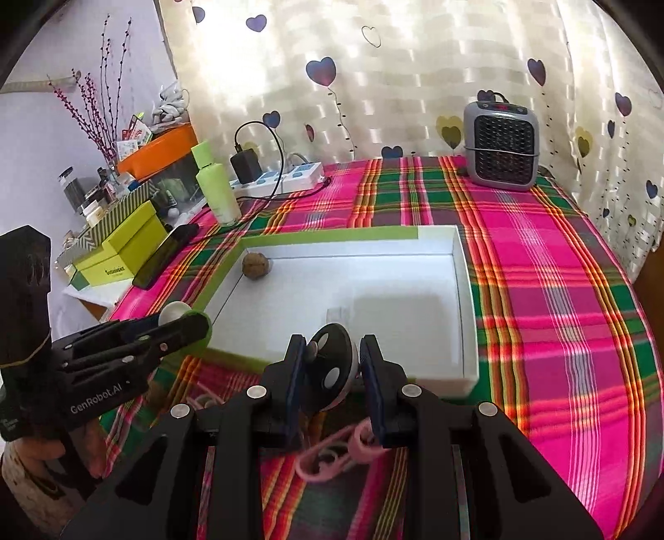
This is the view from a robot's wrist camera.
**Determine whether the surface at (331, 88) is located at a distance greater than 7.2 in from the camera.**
yes

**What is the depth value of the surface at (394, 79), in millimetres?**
Around 377 mm.

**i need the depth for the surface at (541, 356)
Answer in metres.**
Looks like 0.14 m.

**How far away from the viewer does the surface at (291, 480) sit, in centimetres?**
Its depth is about 13 cm.

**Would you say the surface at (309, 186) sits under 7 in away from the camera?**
no

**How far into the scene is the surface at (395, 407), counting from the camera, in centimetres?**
It's roughly 7 cm from the lens.

